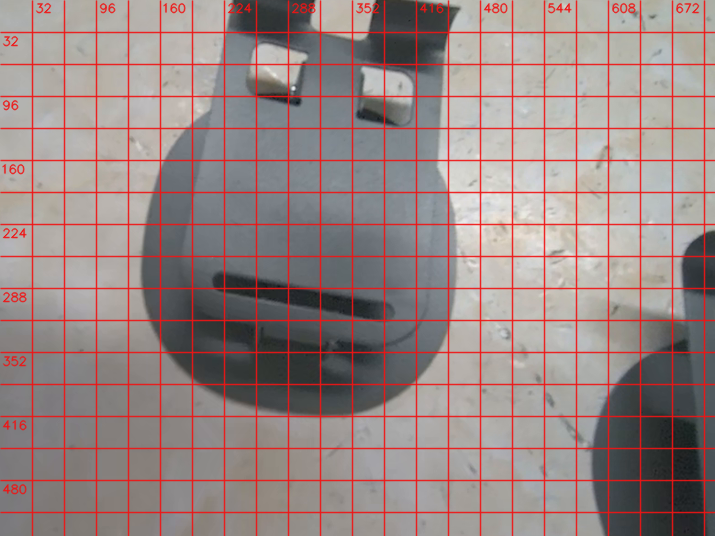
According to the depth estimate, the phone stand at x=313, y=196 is 14.9 cm from the camera.
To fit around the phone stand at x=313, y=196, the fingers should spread 8.0 cm.
